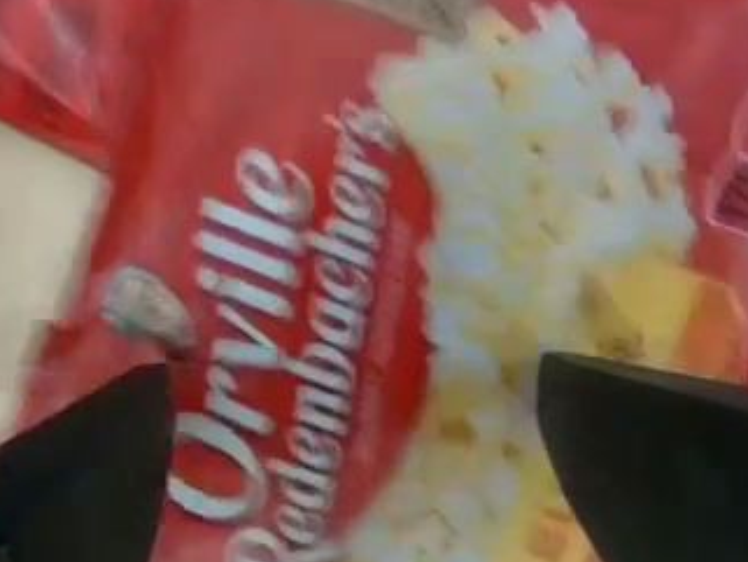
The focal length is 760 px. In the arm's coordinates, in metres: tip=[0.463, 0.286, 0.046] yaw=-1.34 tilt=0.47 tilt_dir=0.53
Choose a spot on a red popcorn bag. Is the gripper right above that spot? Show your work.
Red popcorn bag: at (497, 124)
Going straight down, the gripper lands at: (353, 393)
Gap right in the image ≈ 0.021 m
Gap up in the image ≈ 0.037 m
Image right, in the arm's axes = (cos(yaw), sin(yaw)) = (cos(-1.34), sin(-1.34)) = (0.229, -0.973)
Image up, in the arm's axes = (-sin(yaw), cos(yaw)) = (0.973, 0.229)
Move = gap right × image right + gap up × image up = 0.021 × (0.229, -0.973) + 0.037 × (0.973, 0.229) = (0.041, -0.012) m
New position = tip + move = (0.463, 0.286) + (0.041, -0.012) = (0.504, 0.274) m
Distance to move = √(0.041² + (-0.012)²) = 0.043 m
Lined up (within 0.02 m)? 0.043 ≥ 0.02, so no
